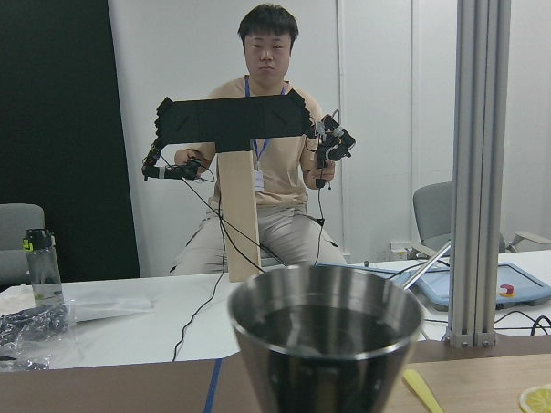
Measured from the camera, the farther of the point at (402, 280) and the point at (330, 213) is the point at (330, 213).
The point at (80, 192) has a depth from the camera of 2.39 m.
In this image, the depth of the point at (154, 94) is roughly 2.45 m.
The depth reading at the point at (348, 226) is 2.65 m.
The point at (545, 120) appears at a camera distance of 2.55 m.
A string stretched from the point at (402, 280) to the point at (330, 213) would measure 1.53 m.
